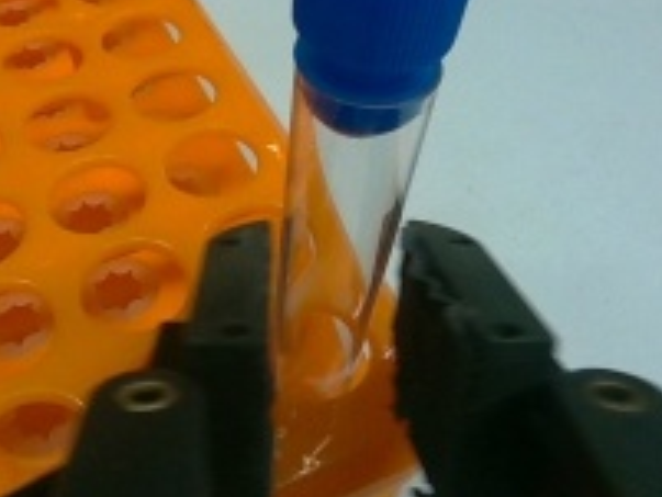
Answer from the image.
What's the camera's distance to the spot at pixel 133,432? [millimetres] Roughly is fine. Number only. 64
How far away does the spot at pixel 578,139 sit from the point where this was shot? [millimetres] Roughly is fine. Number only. 227
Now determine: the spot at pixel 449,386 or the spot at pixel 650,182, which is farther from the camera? spot at pixel 650,182
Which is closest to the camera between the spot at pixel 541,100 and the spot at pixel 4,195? spot at pixel 4,195
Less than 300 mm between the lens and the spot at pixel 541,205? Yes.
